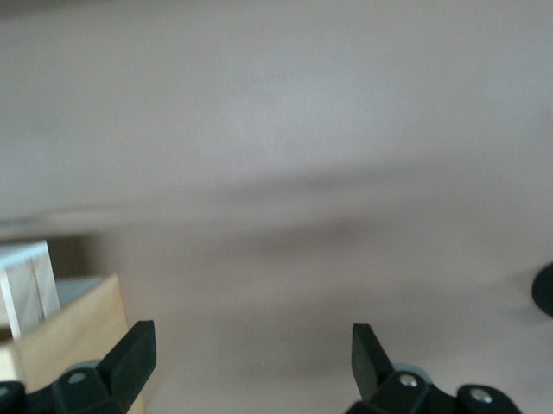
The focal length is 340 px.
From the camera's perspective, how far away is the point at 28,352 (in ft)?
1.20

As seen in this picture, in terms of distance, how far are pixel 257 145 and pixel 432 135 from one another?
0.830 feet

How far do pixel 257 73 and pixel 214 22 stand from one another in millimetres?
91

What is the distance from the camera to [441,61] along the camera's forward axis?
1.508ft

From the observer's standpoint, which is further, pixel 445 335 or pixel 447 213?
pixel 445 335

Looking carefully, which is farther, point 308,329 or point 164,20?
point 308,329

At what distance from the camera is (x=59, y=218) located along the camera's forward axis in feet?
1.72

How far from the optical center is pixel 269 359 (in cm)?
55.1

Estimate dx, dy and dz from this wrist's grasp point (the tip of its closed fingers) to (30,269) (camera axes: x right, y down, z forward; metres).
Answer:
(-0.277, 0.011, 0.220)

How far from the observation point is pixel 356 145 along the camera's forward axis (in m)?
0.48

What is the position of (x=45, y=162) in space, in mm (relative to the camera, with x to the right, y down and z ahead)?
(-359, -71, 510)

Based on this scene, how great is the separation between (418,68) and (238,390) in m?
0.58

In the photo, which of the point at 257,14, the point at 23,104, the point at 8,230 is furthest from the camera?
the point at 8,230

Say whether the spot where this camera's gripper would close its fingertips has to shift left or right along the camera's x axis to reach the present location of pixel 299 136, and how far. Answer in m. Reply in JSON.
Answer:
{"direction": "right", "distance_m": 0.041}

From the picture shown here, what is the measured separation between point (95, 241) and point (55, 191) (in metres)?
0.10

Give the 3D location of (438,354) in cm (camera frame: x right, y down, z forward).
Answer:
(25.9, 23.8, 53.7)

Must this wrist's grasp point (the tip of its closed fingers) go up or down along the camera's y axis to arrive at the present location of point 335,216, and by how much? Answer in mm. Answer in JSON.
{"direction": "up", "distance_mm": 47}

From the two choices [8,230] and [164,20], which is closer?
[164,20]

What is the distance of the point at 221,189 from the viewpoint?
1.655ft

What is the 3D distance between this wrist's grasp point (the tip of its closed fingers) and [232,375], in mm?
458

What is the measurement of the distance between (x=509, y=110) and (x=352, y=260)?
1.010ft

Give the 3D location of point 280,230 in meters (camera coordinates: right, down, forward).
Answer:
(0.003, 0.034, 0.512)

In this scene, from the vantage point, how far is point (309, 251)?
1.691 ft

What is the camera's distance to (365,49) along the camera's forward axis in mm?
461

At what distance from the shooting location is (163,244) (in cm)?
52.4

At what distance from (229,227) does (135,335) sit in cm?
38.3

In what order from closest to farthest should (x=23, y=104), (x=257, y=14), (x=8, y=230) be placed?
1. (x=257, y=14)
2. (x=23, y=104)
3. (x=8, y=230)
